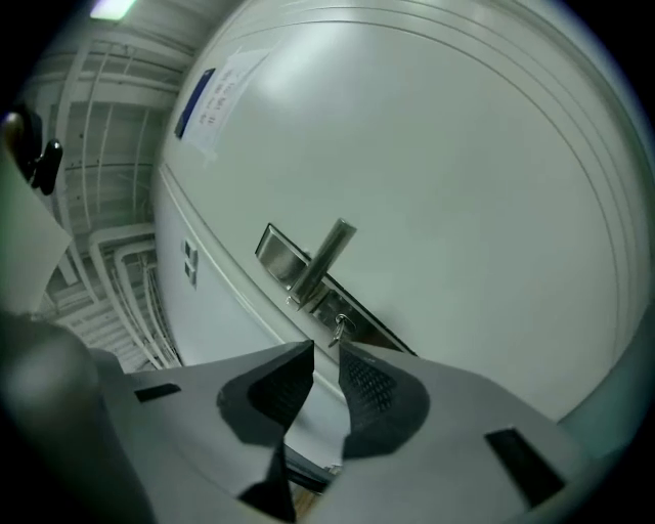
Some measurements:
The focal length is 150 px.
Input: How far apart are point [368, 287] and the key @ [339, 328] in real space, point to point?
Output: Straight-line distance, point [368, 287] to the key @ [339, 328]: 0.083m.
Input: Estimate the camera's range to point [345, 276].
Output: The depth of point [345, 276] is 0.221m.
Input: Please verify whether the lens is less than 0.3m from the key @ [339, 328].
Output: yes
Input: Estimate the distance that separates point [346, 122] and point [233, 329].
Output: Taking depth into account, point [346, 122] and point [233, 329] are 0.619m apart.
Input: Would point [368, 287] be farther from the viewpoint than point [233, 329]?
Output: no
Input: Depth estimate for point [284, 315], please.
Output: The camera is separated from point [284, 315] by 0.305m.
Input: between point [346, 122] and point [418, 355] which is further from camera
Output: Checking point [346, 122] against point [418, 355], the farther from the camera turns out to be point [418, 355].
